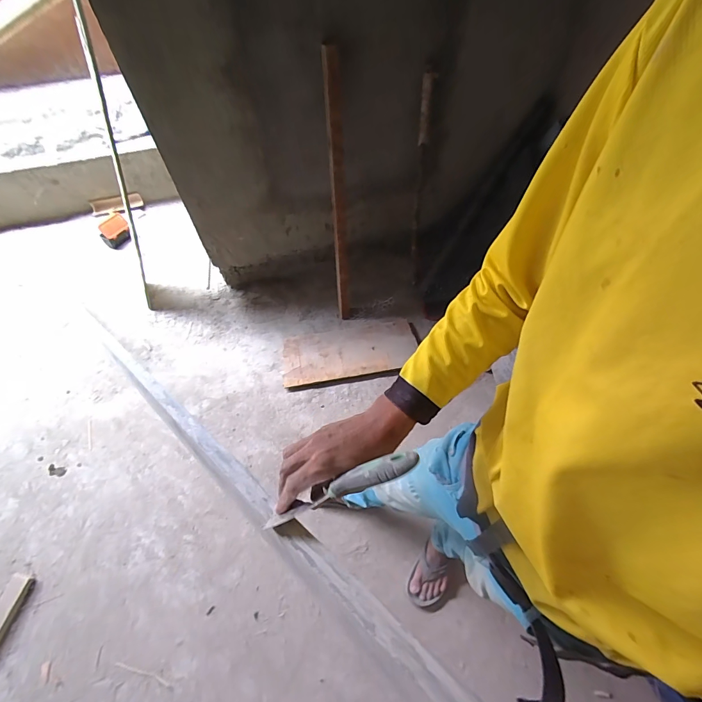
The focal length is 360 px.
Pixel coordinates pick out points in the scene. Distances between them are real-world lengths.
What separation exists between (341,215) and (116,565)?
141.5cm

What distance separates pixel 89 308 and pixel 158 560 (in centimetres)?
111.3

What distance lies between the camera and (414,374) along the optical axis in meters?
0.40

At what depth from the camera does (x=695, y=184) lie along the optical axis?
0.17m

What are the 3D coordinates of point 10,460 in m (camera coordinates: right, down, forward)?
(-1.214, 0.389, 1.274)

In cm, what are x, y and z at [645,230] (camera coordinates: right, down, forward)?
(15.8, -6.5, 19.2)

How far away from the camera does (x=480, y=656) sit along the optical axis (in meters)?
0.99

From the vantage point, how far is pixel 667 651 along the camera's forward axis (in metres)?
0.29

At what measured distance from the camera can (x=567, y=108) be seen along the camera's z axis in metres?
1.29

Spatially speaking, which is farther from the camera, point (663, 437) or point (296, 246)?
point (296, 246)

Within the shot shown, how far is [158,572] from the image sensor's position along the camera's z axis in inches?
42.99

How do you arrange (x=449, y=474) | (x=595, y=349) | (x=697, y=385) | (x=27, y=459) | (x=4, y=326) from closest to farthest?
(x=697, y=385), (x=595, y=349), (x=449, y=474), (x=27, y=459), (x=4, y=326)

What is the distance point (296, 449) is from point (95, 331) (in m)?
1.50

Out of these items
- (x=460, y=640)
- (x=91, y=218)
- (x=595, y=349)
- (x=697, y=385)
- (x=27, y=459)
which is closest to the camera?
(x=697, y=385)

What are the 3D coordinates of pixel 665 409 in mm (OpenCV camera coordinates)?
(172, 32, 196)

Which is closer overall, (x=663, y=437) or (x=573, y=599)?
(x=663, y=437)

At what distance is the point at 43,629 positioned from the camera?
1.03 meters

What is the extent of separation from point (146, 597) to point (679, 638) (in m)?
1.27

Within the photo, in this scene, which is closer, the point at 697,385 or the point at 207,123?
the point at 697,385

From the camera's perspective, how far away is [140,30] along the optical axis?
73.8cm

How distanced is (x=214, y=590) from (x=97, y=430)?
28.64 inches

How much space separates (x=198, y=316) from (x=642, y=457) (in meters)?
1.60

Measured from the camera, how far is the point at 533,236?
1.025ft
